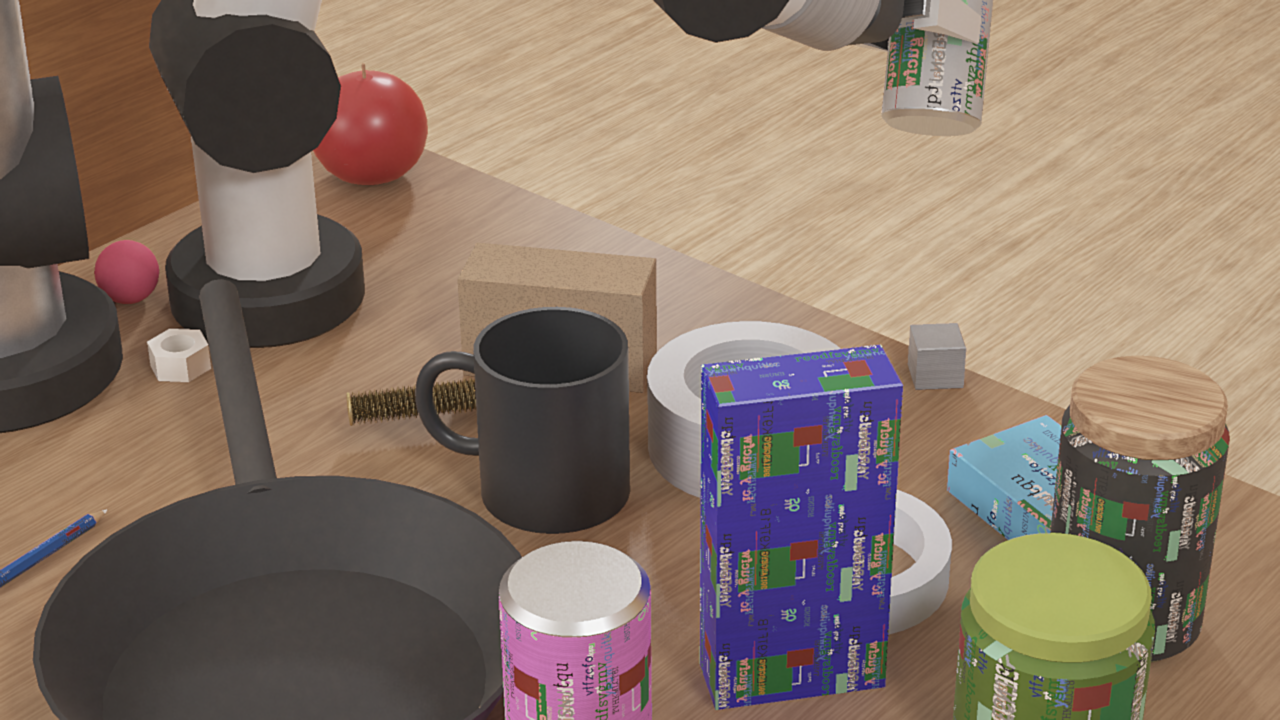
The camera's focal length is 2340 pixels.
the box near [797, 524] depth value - 4ft
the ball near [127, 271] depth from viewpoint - 5ft
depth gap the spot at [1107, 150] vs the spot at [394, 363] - 6ft
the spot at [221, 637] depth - 4ft
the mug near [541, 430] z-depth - 4ft
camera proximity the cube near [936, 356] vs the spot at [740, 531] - the spot at [740, 531]
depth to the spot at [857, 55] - 12ft
